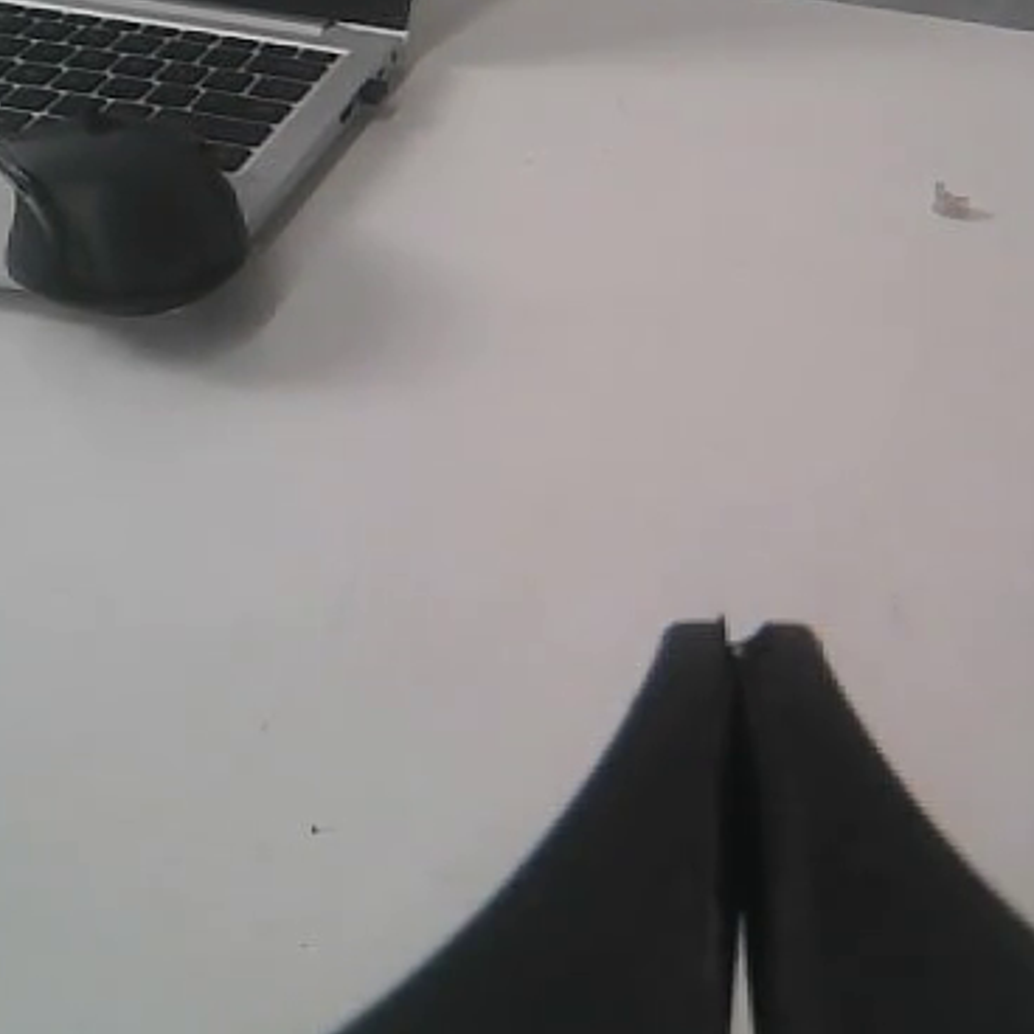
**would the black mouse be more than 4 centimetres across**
Yes.

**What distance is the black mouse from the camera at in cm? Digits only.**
42.1

